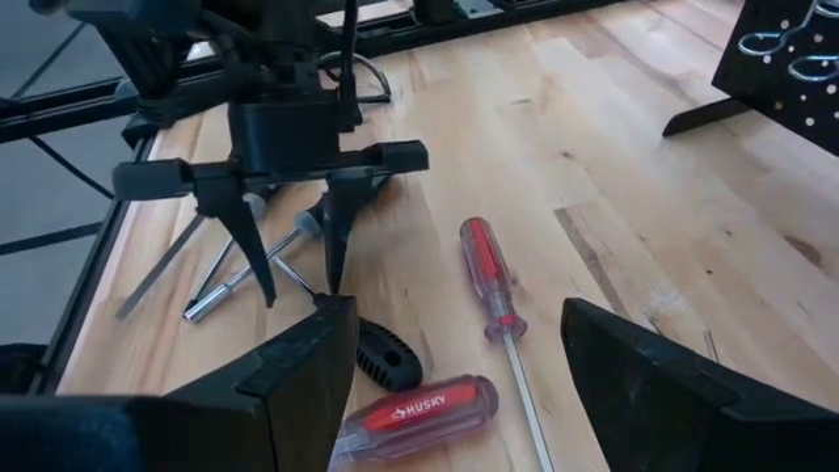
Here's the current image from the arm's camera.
Should the hand be moved left or right to match up with the shaft at <507, 338>? -> Right
Suppose you drive the end effector forward by 6.9 inches. Would you still come up short of the shaft at <507, 338>? Yes or no? -> No
